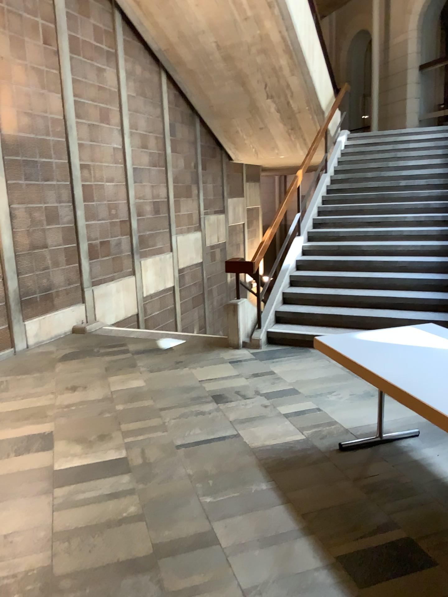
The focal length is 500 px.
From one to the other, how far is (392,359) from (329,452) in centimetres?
84

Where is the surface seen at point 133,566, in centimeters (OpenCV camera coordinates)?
(-40, 122, 219)

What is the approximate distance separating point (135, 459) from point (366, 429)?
156 cm

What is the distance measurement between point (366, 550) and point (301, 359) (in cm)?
265

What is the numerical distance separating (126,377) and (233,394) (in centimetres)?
105

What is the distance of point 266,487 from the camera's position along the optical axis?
2746 millimetres

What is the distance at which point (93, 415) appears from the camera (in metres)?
3.73

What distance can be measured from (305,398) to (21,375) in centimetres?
265

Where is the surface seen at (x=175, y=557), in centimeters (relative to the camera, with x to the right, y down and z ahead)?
(-22, 120, 224)

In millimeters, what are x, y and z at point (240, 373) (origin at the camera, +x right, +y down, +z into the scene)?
(158, 739, 4500)

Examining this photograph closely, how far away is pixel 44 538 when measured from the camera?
240 centimetres

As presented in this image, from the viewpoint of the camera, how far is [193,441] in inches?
130

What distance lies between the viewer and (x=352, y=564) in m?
2.17

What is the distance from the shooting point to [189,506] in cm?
261

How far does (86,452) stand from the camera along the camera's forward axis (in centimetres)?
320

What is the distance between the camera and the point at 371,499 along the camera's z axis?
103 inches

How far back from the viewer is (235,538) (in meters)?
2.34
